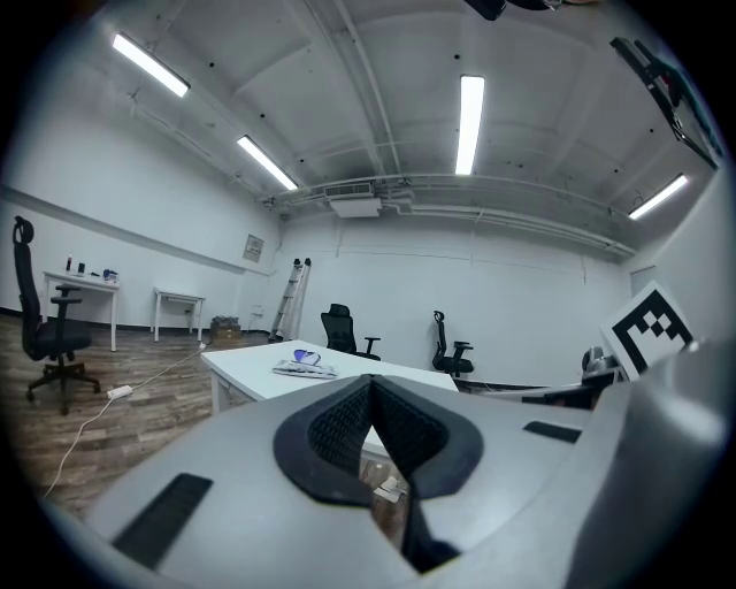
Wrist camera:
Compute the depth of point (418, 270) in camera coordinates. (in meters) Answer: Approximately 2.888 meters.
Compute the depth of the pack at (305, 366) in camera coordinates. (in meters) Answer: Approximately 0.539 meters.
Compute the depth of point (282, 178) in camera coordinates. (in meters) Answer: Approximately 2.187 meters.
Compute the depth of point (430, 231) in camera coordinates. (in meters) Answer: Approximately 2.927 meters.
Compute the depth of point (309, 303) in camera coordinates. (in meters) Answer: Approximately 3.395 meters.
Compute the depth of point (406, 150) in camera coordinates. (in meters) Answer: Approximately 2.207 meters.
